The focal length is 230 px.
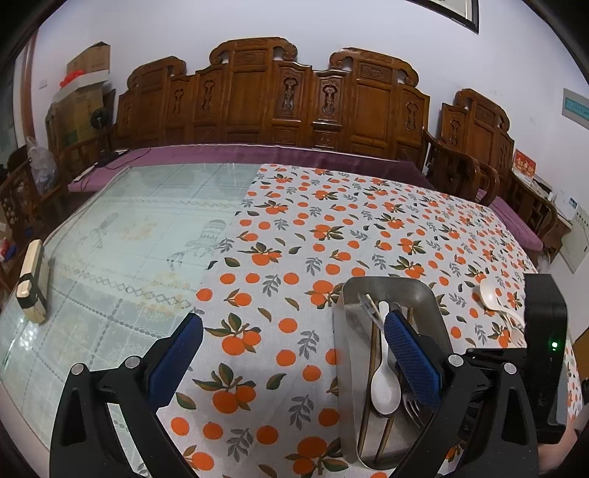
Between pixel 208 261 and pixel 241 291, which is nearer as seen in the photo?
pixel 241 291

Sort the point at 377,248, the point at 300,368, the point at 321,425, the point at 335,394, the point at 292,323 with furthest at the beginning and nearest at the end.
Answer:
the point at 377,248 > the point at 292,323 > the point at 300,368 > the point at 335,394 > the point at 321,425

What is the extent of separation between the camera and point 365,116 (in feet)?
3.45

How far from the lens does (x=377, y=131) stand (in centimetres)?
108.1

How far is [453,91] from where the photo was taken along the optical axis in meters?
0.88

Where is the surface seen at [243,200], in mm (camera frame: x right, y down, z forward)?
(-108, -106, 463)

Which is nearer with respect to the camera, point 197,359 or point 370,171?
point 197,359

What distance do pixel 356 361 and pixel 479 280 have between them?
12.53 inches

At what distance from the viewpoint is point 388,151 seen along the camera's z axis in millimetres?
1121

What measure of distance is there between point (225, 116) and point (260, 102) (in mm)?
216

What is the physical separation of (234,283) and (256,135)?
43.50 inches

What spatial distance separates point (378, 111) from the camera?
1.03 m

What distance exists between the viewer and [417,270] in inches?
13.56

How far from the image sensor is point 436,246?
399 mm

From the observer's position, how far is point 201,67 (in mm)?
965

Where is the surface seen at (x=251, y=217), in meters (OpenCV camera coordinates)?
(-0.079, -0.062, 0.419)

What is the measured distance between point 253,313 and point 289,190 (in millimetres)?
328
